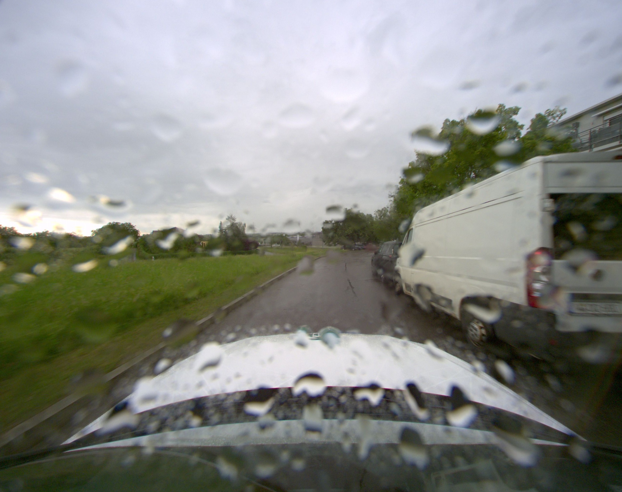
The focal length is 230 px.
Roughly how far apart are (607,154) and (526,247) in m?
1.33

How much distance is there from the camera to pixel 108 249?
79897 mm

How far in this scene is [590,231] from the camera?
2402 millimetres

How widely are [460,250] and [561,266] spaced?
1241 mm

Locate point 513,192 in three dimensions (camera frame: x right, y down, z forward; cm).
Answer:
(228, -59, 268)

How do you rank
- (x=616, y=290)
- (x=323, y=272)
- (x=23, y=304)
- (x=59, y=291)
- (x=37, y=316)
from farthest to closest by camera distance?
(x=323, y=272), (x=59, y=291), (x=23, y=304), (x=37, y=316), (x=616, y=290)

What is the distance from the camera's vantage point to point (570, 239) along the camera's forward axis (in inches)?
94.0

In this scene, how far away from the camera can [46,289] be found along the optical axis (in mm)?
5509

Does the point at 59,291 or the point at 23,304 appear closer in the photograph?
the point at 23,304

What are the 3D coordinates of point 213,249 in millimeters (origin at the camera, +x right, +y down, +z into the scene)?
(-34632, 1709, 79149)

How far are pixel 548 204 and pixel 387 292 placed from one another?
5.52 metres

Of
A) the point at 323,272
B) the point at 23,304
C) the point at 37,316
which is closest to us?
the point at 37,316

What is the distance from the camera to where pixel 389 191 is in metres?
16.8

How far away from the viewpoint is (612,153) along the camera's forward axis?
7.99ft

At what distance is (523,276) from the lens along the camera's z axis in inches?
96.6

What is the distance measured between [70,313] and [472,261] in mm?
6729

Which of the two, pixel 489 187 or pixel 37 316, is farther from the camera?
pixel 37 316

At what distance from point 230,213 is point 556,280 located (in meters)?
84.1

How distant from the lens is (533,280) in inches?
94.9

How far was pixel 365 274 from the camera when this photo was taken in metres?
12.6

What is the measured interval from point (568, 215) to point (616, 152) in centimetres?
78

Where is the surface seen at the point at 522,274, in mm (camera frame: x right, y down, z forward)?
(2208, 312, 2486)

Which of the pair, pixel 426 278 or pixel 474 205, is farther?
pixel 426 278
